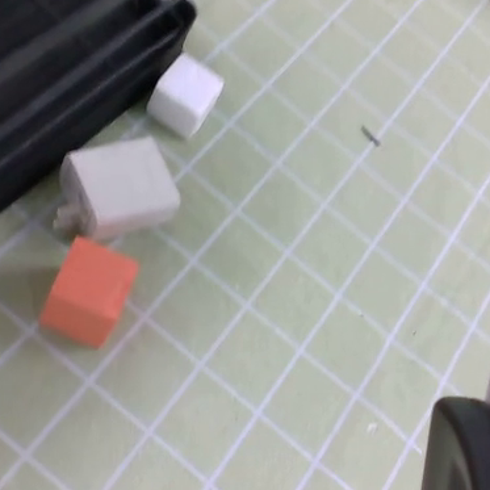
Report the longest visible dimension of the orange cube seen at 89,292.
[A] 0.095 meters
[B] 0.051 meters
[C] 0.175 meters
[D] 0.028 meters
B
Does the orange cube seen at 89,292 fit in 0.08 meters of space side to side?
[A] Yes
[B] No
A
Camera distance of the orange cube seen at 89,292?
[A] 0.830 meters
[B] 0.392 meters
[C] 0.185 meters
B
